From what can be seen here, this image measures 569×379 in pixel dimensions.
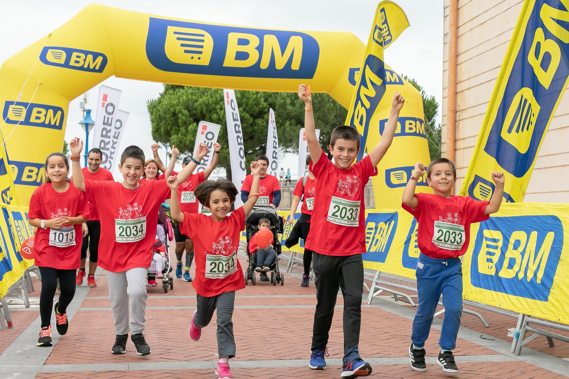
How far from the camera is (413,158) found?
11.6m

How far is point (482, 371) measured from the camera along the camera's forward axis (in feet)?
14.8

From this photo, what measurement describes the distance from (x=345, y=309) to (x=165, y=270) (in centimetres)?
537

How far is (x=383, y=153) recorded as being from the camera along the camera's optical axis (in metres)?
4.68

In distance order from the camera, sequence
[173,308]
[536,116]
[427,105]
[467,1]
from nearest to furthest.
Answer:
1. [536,116]
2. [173,308]
3. [467,1]
4. [427,105]

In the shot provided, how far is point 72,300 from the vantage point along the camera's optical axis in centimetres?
778

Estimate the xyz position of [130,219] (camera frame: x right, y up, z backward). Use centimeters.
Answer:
(-131, -25, -498)

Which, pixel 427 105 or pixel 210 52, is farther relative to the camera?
pixel 427 105

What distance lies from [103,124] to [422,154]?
26.4ft

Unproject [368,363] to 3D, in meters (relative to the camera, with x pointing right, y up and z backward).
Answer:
(0.57, -1.19, -4.00)

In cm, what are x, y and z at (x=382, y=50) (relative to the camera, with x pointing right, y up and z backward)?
(165, 236, -991)

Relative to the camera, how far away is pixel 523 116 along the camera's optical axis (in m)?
6.39

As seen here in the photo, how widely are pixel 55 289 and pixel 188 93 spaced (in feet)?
150

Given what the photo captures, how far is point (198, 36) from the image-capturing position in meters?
11.7

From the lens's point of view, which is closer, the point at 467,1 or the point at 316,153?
the point at 316,153

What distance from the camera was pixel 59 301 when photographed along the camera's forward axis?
5594mm

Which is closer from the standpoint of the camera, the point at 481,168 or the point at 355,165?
the point at 355,165

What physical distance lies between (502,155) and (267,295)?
4147 millimetres

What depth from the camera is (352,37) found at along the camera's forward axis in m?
12.5

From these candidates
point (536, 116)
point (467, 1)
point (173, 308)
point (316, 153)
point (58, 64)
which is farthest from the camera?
point (467, 1)

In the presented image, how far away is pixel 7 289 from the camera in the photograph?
639 cm

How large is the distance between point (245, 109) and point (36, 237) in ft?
143

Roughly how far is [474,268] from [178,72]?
25.5 feet
